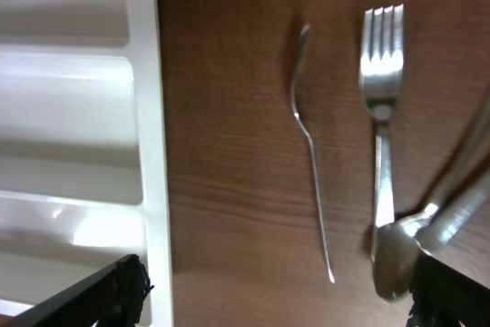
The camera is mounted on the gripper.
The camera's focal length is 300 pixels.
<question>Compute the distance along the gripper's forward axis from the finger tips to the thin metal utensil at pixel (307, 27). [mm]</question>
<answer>approximately 151mm</answer>
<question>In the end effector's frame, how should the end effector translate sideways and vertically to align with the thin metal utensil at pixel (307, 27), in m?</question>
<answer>right 0.020m; up 0.072m</answer>
